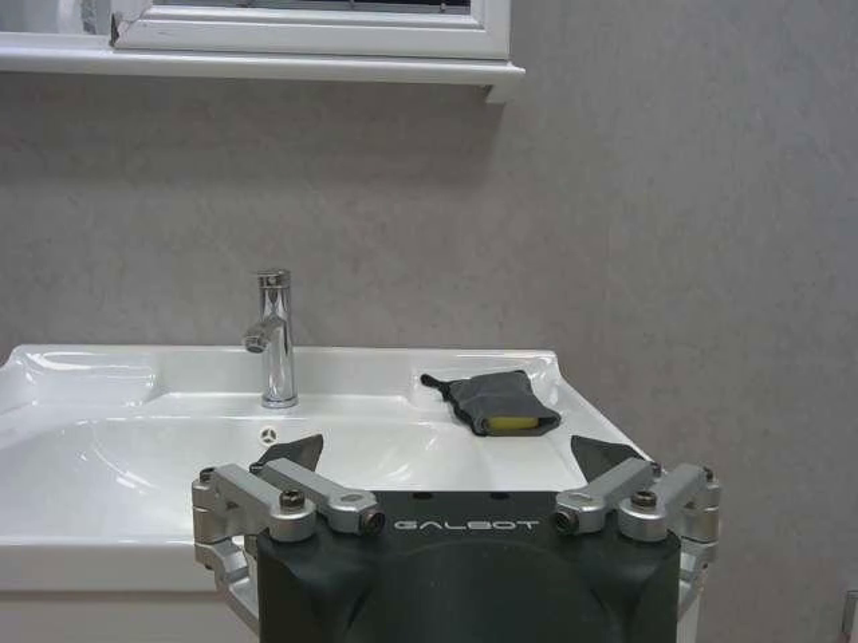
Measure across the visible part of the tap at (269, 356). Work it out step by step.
Physical size ≈ 19.2 cm
Edges: (264, 271), (272, 407)
Size in the image = √((272 − 264)² + (407 − 271)²) = 136 px
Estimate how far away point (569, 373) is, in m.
0.826
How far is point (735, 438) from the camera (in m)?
0.851
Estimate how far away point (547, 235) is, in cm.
79.2
